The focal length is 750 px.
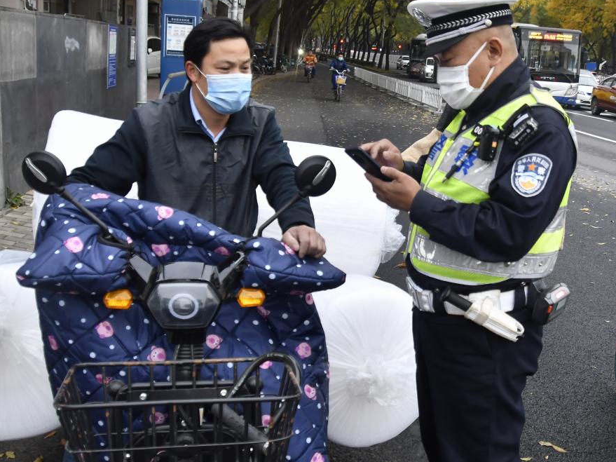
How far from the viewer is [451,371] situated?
8.09 ft

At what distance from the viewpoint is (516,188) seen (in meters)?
2.14

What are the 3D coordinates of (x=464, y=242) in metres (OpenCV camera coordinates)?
(0.46, 0.04, 2.20)

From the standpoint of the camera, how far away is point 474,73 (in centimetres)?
232

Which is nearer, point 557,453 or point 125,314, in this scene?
point 125,314

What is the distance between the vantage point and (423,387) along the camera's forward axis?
267 centimetres

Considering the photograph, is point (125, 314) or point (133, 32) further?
point (133, 32)

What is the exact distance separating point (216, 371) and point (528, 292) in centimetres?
108

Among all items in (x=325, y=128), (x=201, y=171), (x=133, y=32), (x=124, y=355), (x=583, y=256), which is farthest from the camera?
(x=325, y=128)

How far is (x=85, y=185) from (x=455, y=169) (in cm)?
121

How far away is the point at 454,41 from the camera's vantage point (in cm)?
231

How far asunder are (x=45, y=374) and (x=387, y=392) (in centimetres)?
152

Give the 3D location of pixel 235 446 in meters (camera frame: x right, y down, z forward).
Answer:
(-0.17, 0.50, 1.76)

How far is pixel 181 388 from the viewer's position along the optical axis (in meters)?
1.95

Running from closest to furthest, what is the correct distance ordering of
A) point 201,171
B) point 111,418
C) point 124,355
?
point 111,418, point 124,355, point 201,171

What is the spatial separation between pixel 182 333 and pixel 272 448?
0.43m

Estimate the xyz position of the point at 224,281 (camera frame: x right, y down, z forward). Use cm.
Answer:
(-23, 14, 206)

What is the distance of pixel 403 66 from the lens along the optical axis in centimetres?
7214

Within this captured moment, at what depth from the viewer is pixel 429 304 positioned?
2461 millimetres

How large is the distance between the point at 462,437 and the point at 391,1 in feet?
136

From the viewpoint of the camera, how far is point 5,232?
665 cm

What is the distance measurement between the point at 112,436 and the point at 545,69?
94.3 ft

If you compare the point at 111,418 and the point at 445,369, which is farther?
the point at 445,369
